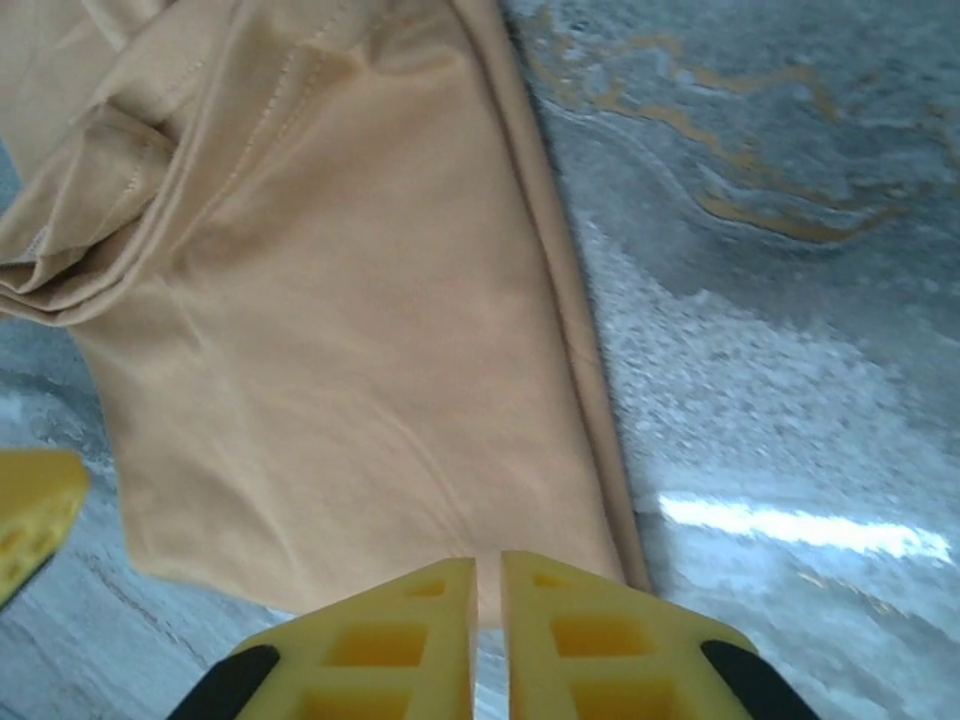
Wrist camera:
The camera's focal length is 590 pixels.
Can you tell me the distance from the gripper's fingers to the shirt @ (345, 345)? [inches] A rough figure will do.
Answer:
approx. 3 in
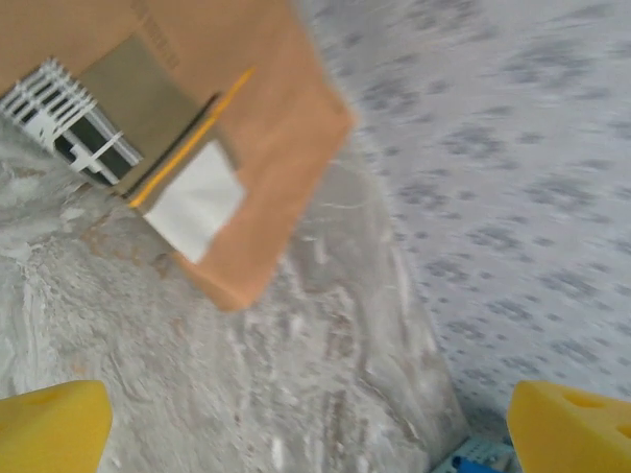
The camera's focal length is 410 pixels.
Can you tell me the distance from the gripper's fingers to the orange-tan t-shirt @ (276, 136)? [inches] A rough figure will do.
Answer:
approx. 9 in
